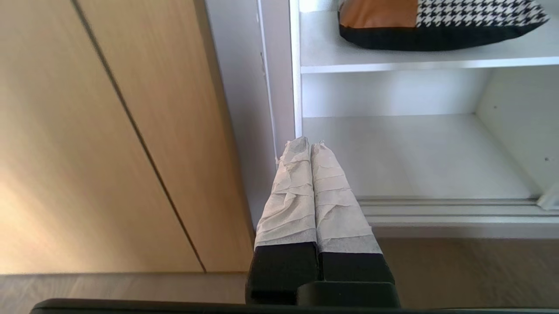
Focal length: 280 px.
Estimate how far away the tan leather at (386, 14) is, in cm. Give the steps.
True size ≈ 16.7 cm
Edge pixels: (339, 14), (416, 14)
Size in the image = 416 - 339 = 77 px
Depth = focal length * true size / size in the image = 280 * 16.7 / 77 = 60.7 cm
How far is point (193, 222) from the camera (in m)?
0.69
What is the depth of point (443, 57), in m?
0.62
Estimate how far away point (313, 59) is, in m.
0.67
